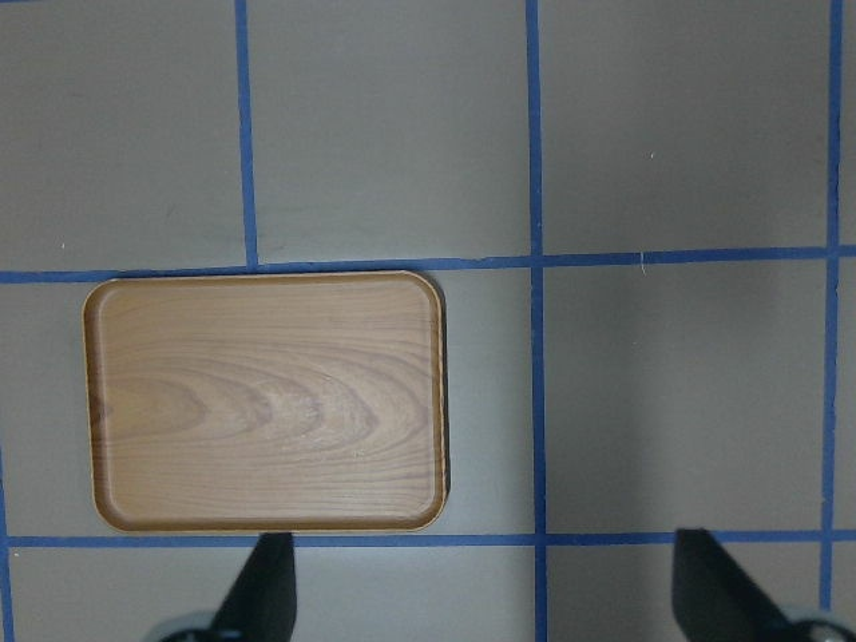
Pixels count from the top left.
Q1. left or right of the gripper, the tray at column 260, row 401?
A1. Looks like left.

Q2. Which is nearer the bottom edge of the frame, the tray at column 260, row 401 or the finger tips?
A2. The finger tips are nearer the bottom of the frame than the tray at column 260, row 401.

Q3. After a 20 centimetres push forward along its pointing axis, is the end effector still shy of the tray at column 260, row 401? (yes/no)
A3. yes

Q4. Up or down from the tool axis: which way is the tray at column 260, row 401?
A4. Go down.

